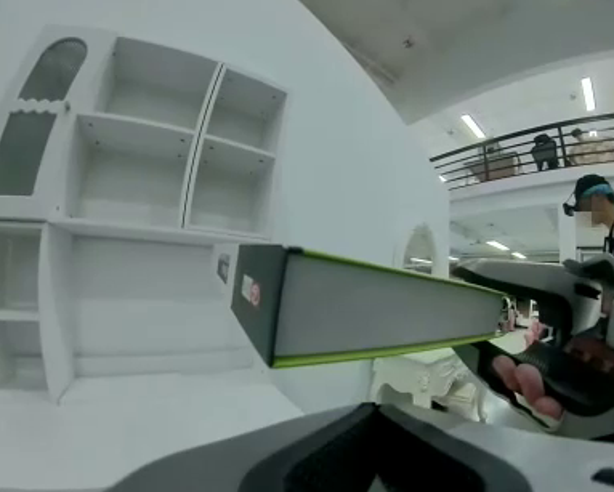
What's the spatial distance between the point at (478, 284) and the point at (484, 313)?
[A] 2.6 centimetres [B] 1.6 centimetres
[A]
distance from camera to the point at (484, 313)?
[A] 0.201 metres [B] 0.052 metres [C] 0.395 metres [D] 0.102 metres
[D]
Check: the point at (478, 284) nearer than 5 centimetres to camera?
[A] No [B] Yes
[A]
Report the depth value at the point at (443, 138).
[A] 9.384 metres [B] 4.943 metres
[B]
